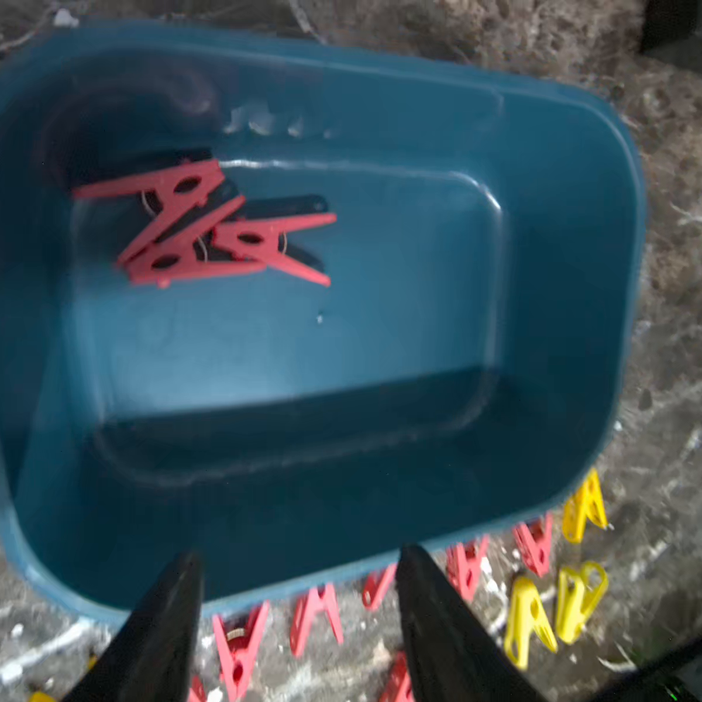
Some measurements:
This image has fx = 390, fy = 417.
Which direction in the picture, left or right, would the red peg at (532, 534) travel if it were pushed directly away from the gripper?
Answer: Right.
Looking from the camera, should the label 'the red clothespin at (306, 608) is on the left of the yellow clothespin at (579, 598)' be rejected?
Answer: No.
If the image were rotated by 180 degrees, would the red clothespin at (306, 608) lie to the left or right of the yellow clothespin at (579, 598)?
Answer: Right.
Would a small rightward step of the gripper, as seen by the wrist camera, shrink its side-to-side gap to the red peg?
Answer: Yes.
